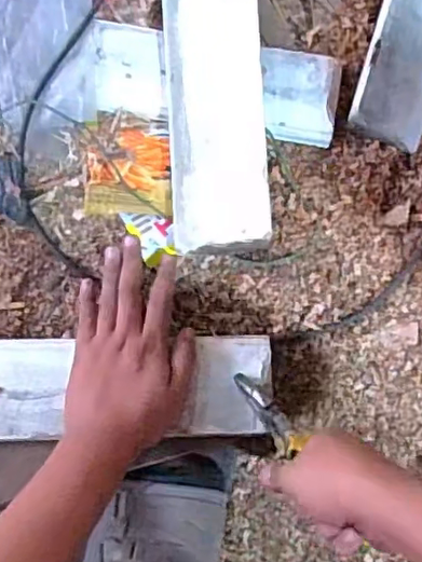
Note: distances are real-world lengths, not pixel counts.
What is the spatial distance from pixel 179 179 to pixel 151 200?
0.04m

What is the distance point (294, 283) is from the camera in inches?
23.24

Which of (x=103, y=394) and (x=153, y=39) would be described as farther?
(x=153, y=39)

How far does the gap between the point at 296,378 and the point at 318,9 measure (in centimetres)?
38.1

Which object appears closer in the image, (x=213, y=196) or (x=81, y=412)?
(x=81, y=412)

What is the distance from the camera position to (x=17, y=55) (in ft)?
1.95

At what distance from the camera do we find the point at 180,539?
1.824 ft

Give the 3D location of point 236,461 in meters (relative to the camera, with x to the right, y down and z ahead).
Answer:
(0.026, 0.182, 0.619)

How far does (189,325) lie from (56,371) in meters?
0.13

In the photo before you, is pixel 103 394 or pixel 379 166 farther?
pixel 379 166

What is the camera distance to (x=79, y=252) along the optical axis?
1.964ft

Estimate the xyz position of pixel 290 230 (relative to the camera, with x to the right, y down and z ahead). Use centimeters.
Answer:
(7.9, -5.0, 59.7)

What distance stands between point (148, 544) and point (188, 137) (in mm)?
373

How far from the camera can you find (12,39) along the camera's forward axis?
1.958ft

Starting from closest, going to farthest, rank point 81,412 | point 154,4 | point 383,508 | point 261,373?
point 383,508 < point 81,412 < point 261,373 < point 154,4

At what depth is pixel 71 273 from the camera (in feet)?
1.97

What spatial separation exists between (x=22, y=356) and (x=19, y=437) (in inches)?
2.91

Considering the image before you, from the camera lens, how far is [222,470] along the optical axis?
0.61 m

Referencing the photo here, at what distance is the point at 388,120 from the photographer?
1.997 ft

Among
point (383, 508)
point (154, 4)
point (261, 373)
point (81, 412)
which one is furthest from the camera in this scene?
point (154, 4)

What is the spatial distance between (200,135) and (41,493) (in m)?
0.34

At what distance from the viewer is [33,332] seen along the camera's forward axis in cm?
60.3

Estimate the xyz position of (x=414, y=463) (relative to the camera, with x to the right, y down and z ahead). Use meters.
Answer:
(0.205, 0.183, 0.609)
